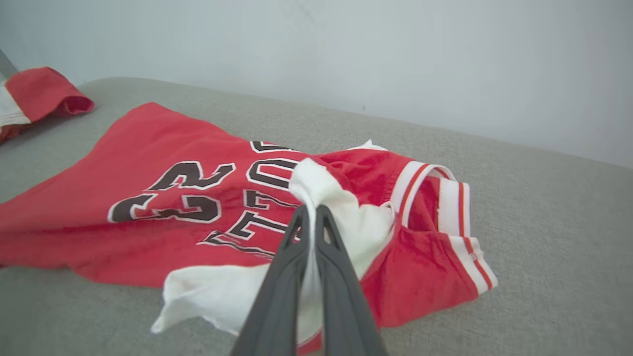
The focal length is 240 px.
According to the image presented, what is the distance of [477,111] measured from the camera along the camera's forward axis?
0.451m

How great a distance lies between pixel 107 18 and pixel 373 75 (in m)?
0.679

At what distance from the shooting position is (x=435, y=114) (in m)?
0.484

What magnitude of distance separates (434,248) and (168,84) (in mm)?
464

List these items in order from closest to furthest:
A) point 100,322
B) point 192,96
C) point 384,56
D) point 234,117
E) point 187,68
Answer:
point 100,322, point 234,117, point 192,96, point 384,56, point 187,68

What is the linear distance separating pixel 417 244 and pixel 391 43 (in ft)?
1.283

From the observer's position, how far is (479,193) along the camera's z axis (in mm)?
236

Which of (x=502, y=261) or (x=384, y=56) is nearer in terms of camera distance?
(x=502, y=261)

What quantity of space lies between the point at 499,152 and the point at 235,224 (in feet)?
1.017

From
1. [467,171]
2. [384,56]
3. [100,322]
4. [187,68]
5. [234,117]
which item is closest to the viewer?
[100,322]

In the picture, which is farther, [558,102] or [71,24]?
[71,24]

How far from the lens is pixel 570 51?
1.101 ft

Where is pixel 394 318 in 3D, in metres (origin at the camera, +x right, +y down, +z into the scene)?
(0.047, 0.082, 0.140)

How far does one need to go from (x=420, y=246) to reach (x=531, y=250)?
12.3 cm

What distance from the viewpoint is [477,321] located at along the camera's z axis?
0.527ft

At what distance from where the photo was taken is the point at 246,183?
0.170 meters

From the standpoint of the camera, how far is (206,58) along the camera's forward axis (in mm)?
574

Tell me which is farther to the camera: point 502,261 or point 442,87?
point 442,87

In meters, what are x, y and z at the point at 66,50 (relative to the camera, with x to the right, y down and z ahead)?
(-0.784, -0.403, 0.730)

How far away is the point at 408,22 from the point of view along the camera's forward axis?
38.9 cm

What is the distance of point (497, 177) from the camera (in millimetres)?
255

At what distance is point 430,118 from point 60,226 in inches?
21.94

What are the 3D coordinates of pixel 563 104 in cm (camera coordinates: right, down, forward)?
(41.9, -12.4, 38.9)
